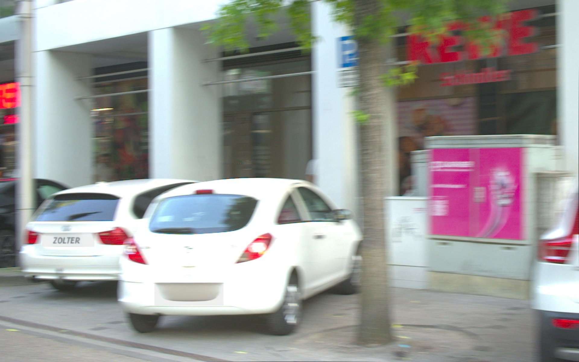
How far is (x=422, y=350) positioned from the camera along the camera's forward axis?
915 centimetres

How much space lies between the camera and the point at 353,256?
1166 centimetres

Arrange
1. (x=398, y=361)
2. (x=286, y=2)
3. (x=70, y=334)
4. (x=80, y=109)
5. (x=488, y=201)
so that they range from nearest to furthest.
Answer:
(x=398, y=361) → (x=286, y=2) → (x=70, y=334) → (x=488, y=201) → (x=80, y=109)

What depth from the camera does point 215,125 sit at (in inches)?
694

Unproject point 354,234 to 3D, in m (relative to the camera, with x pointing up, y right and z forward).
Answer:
(-0.65, 0.76, 11.89)

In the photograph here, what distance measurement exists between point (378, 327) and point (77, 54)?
42.2ft

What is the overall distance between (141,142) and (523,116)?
36.0 ft

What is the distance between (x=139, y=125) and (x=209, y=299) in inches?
610

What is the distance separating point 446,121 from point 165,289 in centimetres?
904

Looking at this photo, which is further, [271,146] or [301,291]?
[271,146]

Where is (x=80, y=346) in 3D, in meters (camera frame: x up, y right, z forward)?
(-1.57, -1.94, 9.70)

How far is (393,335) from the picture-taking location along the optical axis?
9.15m

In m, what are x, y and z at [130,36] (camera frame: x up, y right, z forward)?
(2.46, -2.77, 18.20)

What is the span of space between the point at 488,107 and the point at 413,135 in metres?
1.62

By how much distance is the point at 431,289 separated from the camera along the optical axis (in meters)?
12.4

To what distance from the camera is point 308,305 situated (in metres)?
10.1

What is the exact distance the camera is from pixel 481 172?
11732 millimetres

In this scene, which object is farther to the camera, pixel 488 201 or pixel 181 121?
pixel 181 121

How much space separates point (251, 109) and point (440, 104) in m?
6.51

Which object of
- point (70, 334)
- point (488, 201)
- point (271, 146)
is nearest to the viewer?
point (70, 334)

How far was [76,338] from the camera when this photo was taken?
401 inches

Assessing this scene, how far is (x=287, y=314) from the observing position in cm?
964
